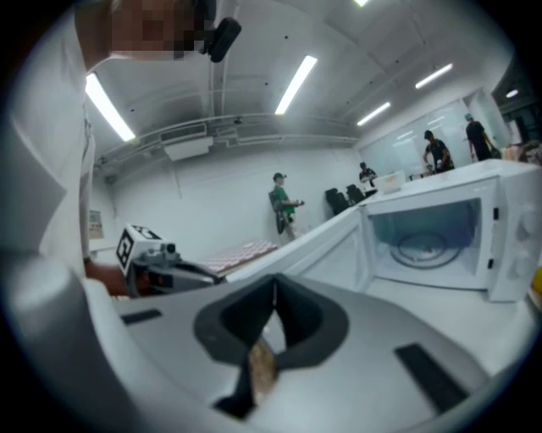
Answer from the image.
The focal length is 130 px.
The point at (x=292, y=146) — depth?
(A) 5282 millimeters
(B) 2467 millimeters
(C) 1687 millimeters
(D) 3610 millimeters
(D)
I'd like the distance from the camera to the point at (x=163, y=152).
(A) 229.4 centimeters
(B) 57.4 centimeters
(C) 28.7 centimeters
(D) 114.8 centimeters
(A)
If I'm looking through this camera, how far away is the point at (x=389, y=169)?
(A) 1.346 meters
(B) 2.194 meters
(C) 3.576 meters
(C)
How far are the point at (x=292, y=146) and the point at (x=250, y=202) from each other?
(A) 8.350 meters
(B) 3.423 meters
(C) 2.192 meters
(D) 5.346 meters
(C)
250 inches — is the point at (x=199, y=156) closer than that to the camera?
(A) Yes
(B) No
(A)
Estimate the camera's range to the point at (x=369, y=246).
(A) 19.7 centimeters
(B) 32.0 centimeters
(B)
